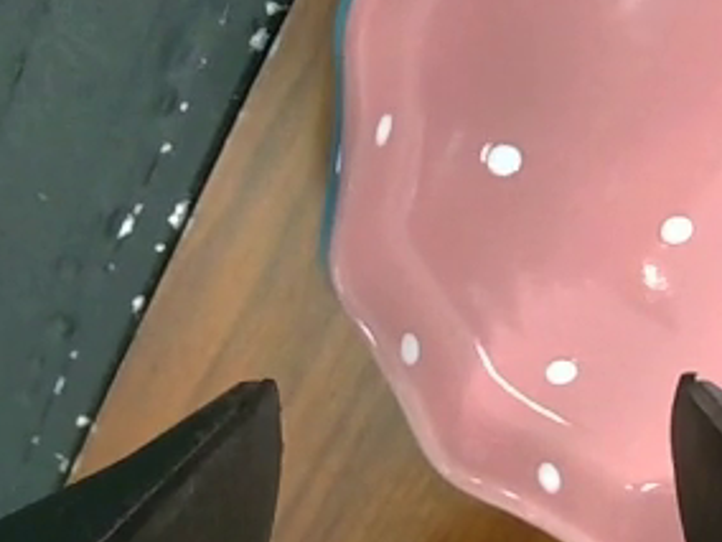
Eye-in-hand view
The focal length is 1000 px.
### Do you think the spot at <108, 393> or the spot at <669, 77> is closer to the camera? Reply in plain English.
Should be the spot at <669, 77>.

### Need depth of the spot at <47, 105> from the camera. Reply in plain English.
I'd estimate 20.6 cm.

### For this image, determine the depth of the spot at <120, 329>. Reply in plain English.
23.0 cm, roughly.

### Give the depth of the spot at <240, 131> relative to the camera. Reply in plain English.
The camera is 21.1 cm from the spot at <240, 131>.

### What distance is the spot at <163, 1> from the camera at? Reply in plain English.
I'd estimate 19.7 cm.

### Let me know the depth of the spot at <558, 360>. Reply in plain English.
Looks like 20.9 cm.

